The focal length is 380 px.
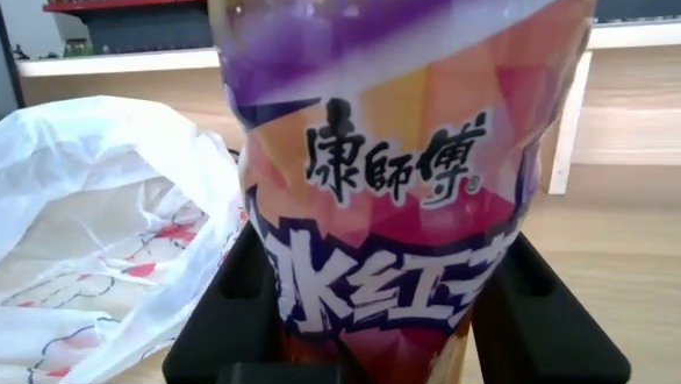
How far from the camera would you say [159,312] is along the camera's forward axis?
28.5 centimetres

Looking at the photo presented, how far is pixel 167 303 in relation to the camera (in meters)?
0.294

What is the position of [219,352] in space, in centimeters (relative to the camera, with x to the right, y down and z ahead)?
(-2.2, 2.9, 6.7)

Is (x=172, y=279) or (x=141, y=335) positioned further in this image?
(x=172, y=279)

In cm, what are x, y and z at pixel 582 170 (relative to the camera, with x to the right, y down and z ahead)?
(31.4, -2.8, 48.4)

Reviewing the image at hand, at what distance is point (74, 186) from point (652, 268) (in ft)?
1.983

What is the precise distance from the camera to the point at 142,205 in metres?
0.472

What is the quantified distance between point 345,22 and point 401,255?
0.037m

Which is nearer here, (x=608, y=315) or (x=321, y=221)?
(x=321, y=221)

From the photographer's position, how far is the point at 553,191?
43.9 cm

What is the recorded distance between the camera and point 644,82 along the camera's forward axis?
43.7 cm

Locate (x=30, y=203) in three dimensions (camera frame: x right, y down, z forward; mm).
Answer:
(-338, 12, 414)

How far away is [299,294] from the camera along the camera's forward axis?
0.233 ft

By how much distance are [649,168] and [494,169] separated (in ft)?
1.826

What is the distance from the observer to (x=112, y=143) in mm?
433

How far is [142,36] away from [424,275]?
86.75 inches

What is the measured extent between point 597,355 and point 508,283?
0.84 inches

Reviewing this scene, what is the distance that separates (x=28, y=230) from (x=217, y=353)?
0.460 m

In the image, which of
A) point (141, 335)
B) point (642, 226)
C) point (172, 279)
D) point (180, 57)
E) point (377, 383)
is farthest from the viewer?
point (180, 57)

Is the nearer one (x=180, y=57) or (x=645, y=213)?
(x=645, y=213)

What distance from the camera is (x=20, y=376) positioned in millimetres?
253

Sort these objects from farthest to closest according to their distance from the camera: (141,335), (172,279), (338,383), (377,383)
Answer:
1. (172,279)
2. (141,335)
3. (377,383)
4. (338,383)

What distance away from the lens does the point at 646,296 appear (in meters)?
0.286
